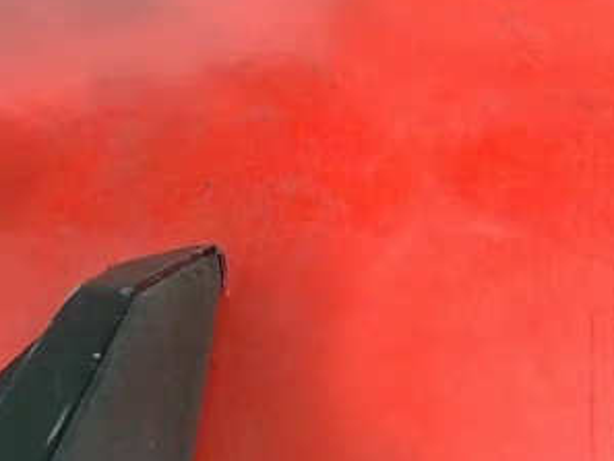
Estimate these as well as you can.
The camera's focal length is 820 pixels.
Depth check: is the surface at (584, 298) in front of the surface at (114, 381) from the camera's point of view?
no
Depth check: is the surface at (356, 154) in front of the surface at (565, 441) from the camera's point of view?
no
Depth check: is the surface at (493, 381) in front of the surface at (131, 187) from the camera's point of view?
yes
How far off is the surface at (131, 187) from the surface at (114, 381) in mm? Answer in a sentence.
The direct distance between the surface at (114, 381) and the surface at (131, 187) works out to 50 millimeters.
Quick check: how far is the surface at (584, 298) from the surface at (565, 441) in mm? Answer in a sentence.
Measured in 3D, the distance from the surface at (584, 298) to the surface at (565, 441) is 19 millimeters.
